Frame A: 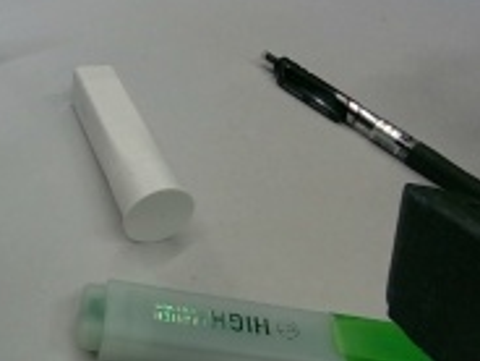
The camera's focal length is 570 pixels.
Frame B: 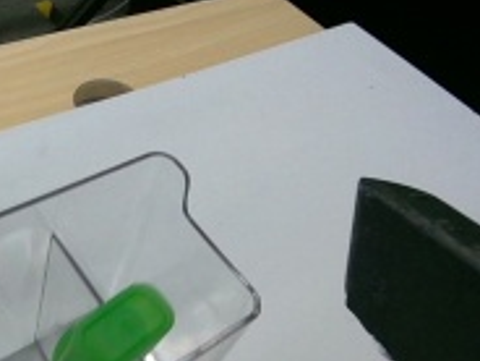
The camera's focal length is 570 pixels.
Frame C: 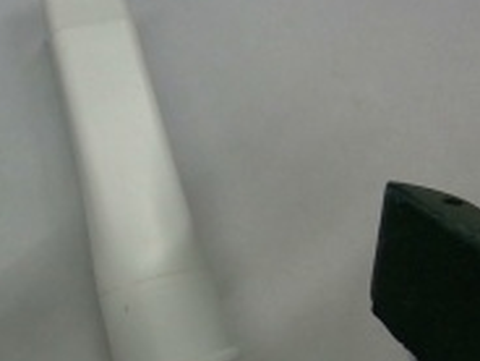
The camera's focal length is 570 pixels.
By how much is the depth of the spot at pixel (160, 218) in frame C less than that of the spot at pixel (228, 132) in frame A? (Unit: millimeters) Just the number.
164
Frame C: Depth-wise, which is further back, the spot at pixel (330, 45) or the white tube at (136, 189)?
spot at pixel (330, 45)
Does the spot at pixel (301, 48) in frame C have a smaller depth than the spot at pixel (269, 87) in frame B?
yep
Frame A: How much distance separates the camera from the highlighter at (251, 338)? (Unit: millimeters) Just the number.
176
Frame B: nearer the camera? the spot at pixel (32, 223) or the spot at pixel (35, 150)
spot at pixel (32, 223)
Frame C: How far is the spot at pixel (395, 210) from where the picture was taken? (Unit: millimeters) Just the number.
93
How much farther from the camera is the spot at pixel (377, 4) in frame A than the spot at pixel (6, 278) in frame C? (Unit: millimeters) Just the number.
333
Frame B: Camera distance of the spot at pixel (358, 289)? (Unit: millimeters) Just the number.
105
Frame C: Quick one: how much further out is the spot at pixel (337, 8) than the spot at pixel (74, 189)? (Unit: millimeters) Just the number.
36
